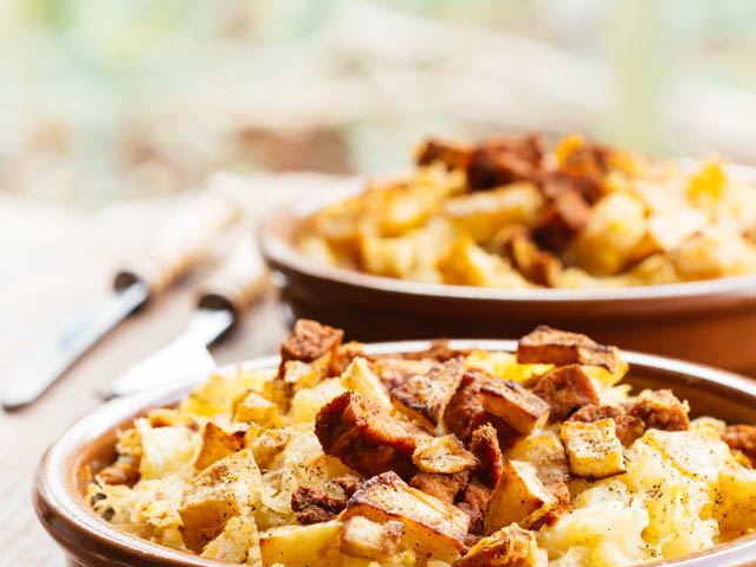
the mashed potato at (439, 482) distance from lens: 15.6 in.
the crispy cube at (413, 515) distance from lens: 14.9 in.
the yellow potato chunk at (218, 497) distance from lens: 15.5 in.
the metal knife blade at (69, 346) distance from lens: 24.8 in.
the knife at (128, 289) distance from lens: 27.0 in.
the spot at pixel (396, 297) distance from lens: 21.8 in.
